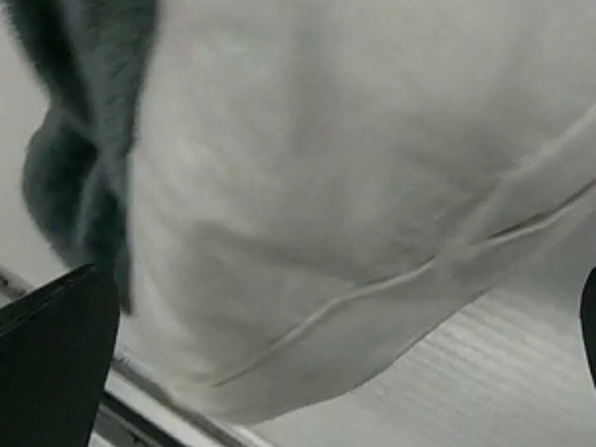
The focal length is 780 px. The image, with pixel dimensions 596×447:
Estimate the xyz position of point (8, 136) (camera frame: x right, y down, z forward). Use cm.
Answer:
(-13.4, -4.0, 36.6)

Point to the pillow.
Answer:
(473, 38)

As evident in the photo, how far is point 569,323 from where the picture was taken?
0.274 metres

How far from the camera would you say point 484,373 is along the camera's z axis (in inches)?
11.31

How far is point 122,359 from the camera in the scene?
1.157 ft

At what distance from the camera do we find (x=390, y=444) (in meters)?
0.304

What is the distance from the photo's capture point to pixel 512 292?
0.920ft

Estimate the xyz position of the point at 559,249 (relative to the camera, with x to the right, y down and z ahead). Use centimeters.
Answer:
(9.3, 1.0, 27.2)

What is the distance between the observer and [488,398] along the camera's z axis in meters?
0.287

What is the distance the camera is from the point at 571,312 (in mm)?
273

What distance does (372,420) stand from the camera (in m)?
0.306
